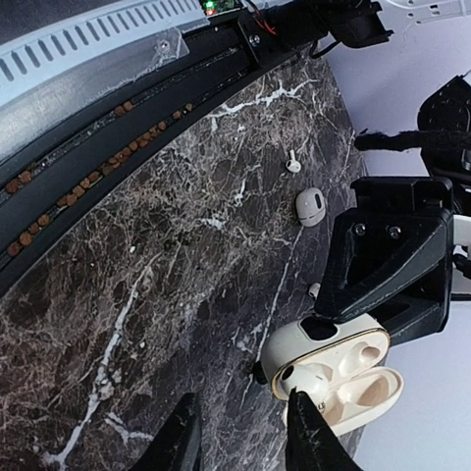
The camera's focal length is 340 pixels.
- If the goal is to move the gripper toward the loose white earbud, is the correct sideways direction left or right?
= right
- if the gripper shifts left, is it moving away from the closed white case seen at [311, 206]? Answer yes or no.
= yes
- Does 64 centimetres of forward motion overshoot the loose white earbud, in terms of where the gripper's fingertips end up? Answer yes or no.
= yes
